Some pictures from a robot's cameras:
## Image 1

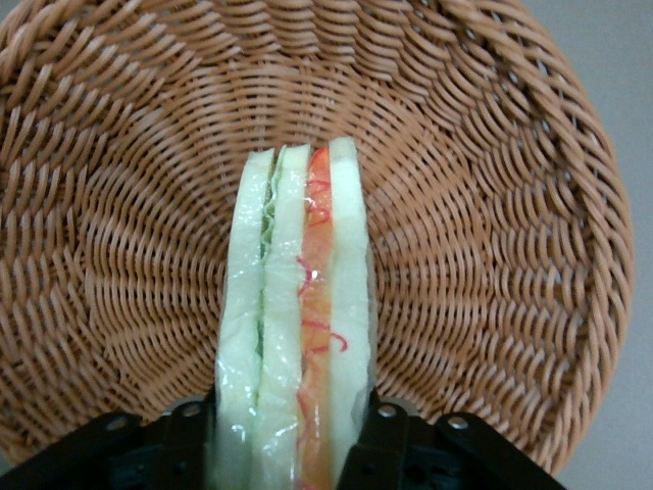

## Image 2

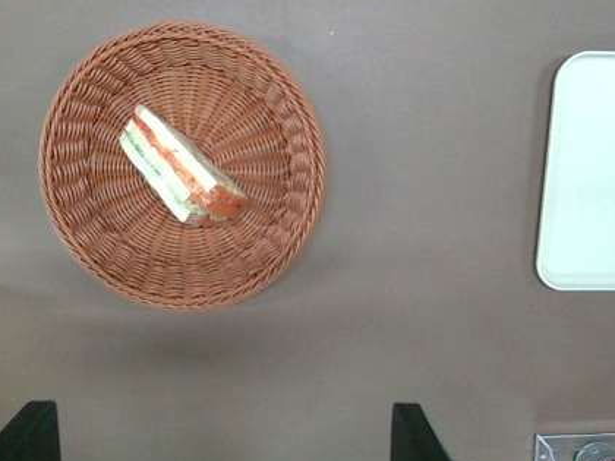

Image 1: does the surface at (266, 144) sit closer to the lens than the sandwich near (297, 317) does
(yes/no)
No.
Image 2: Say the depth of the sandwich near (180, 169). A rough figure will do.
519mm.
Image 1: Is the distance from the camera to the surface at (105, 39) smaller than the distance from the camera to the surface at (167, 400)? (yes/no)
Yes.
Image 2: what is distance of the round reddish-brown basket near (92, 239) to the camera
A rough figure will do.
599mm.
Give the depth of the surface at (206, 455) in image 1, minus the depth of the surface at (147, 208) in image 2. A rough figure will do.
-525mm.
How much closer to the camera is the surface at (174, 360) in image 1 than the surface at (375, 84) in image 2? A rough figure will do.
404mm.
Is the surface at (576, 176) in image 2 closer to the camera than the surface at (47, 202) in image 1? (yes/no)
No.
